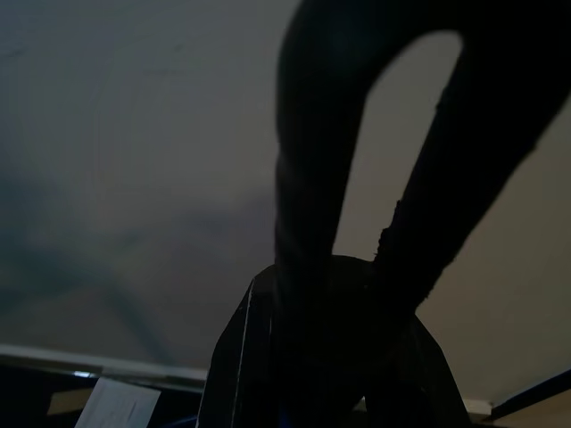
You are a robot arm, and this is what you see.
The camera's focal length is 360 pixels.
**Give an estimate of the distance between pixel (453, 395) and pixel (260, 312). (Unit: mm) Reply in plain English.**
Straight line: 39 mm.

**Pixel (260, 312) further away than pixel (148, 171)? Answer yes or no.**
No

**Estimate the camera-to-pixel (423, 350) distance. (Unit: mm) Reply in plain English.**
71 mm from the camera.

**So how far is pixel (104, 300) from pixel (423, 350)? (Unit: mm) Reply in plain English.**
Around 434 mm, point to point.

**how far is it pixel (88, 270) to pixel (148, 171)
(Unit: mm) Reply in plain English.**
approx 180 mm

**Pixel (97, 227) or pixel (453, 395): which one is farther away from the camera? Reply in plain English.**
Pixel (97, 227).

